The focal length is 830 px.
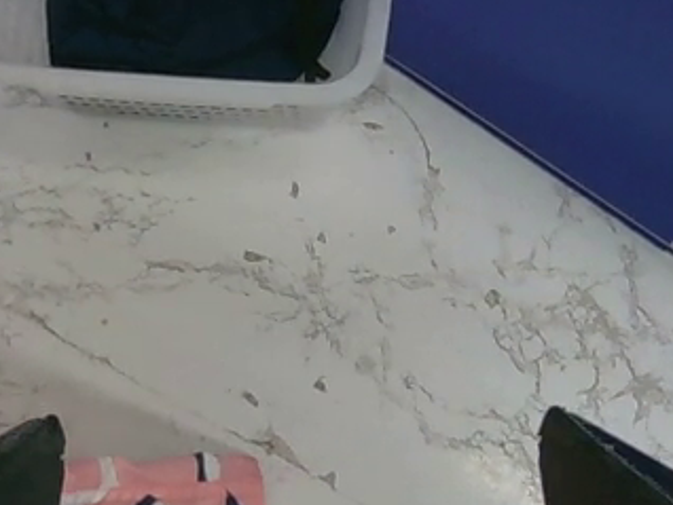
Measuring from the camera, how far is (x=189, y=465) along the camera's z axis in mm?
464

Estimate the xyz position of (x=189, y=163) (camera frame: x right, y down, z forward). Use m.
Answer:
(-0.105, -0.062, 0.594)

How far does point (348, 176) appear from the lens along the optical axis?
0.59m

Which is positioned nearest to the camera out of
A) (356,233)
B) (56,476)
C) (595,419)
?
(56,476)

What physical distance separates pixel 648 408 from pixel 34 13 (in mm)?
488

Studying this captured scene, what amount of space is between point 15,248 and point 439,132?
1.011ft

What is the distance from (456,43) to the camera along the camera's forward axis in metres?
0.61

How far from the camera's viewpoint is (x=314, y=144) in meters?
0.60

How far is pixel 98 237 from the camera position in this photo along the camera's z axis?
0.57 metres

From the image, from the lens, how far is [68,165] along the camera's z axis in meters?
0.59

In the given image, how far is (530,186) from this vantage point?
23.02 inches

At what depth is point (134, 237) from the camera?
0.57 metres

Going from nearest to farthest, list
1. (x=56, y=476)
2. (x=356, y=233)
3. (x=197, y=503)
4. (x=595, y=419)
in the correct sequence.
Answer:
(x=56, y=476)
(x=197, y=503)
(x=595, y=419)
(x=356, y=233)

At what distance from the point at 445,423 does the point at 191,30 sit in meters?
0.32

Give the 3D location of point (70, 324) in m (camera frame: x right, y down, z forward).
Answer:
(-0.179, 0.049, 0.550)

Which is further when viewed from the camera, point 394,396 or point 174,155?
point 174,155

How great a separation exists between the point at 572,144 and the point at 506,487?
238 millimetres

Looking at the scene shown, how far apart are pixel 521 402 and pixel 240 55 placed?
302 millimetres

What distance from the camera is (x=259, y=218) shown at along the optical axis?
578mm

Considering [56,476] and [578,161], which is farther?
[578,161]

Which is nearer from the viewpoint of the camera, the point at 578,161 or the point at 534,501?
the point at 534,501

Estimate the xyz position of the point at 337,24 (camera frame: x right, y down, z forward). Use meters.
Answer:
(0.000, -0.165, 0.621)

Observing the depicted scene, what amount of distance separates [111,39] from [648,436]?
44.4 centimetres
